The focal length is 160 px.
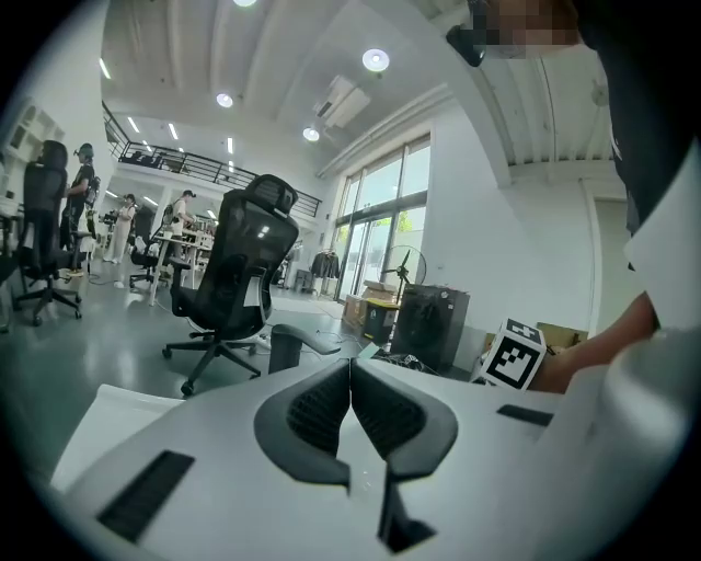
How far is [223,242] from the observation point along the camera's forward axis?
62.2 centimetres

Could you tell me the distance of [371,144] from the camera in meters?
4.35

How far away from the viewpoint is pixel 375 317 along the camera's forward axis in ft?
7.66

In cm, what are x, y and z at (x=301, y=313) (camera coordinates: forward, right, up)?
(296.1, -88.9, -68.0)

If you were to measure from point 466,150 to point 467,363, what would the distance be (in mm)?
3371

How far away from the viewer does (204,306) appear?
1.994 feet

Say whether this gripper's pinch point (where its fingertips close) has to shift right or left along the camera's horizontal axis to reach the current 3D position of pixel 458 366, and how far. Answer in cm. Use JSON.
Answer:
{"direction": "right", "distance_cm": 136.8}

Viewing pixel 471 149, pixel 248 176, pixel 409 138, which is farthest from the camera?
pixel 248 176

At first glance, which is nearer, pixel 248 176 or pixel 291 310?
pixel 291 310

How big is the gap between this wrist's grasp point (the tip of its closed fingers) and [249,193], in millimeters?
836

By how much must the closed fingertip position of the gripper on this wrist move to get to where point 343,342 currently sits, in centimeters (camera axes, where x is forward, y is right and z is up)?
(193.0, -9.1, -78.3)

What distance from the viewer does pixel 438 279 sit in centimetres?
239.6

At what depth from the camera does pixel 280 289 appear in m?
5.28

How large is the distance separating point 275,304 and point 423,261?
2878mm

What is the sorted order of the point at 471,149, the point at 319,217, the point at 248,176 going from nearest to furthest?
the point at 471,149
the point at 248,176
the point at 319,217

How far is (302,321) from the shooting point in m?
2.50

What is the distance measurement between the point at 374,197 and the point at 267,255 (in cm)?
450.6

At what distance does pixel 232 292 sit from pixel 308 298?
4158 mm

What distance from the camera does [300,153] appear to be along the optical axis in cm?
544.1

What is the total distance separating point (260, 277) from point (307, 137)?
19.636 feet

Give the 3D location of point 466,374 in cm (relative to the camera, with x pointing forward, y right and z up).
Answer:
(148.8, 130.8, -109.5)

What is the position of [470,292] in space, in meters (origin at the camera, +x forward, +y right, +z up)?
(1.984, 1.655, -0.203)

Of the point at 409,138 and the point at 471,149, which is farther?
the point at 409,138

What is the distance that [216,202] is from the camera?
4.19 m

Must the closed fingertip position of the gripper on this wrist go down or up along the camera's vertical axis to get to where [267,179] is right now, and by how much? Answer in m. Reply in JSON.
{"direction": "up", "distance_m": 0.550}

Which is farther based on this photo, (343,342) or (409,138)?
(409,138)

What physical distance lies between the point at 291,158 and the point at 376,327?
6566 mm
